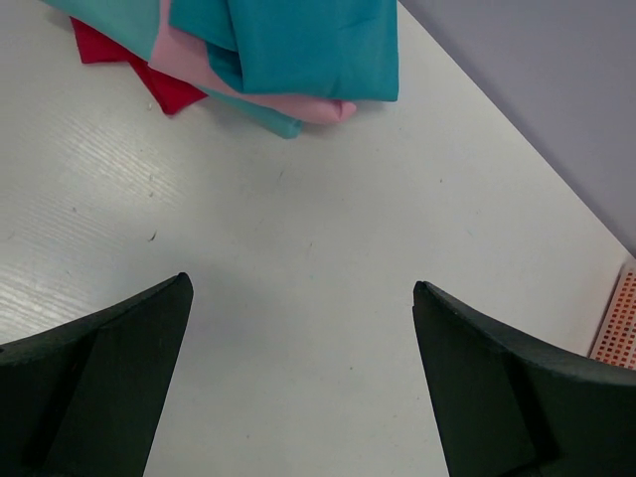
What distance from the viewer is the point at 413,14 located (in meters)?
0.481

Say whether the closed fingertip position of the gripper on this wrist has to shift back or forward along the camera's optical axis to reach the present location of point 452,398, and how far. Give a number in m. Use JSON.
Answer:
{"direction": "back", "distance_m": 0.039}

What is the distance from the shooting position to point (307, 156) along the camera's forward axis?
437 millimetres

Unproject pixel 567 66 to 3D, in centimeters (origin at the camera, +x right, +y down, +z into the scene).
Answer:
(28.8, -20.1, 44.1)

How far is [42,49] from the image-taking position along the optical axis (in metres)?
0.328

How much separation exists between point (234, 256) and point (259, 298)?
5.5 centimetres

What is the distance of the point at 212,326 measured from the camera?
405mm

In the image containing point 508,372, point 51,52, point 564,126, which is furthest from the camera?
point 564,126

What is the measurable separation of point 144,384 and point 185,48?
288 mm

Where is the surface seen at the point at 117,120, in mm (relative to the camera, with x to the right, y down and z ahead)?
(-183, -111, 355)

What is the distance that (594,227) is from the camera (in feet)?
2.236

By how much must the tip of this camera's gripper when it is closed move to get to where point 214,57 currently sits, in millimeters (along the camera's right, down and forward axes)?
(-74, -162, 153)

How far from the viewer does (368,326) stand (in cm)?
48.8

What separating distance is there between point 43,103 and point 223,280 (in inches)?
8.82

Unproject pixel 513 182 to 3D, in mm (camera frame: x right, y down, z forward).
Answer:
(296, -88, 582)

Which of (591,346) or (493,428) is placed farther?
(591,346)

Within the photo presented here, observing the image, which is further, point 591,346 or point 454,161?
point 591,346

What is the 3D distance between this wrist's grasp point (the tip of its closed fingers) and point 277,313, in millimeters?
295

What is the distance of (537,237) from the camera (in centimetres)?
61.5

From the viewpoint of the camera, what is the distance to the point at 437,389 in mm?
125

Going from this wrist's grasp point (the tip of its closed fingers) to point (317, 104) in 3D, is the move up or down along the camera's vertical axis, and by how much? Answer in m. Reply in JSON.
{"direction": "up", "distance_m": 0.150}

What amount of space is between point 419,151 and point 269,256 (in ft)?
0.789

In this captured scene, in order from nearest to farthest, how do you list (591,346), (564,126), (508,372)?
(508,372) < (564,126) < (591,346)

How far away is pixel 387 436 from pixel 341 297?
0.683 ft

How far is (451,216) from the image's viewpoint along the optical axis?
53.4cm

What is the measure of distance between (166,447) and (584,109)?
0.626m

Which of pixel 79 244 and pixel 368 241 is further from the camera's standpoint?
pixel 368 241
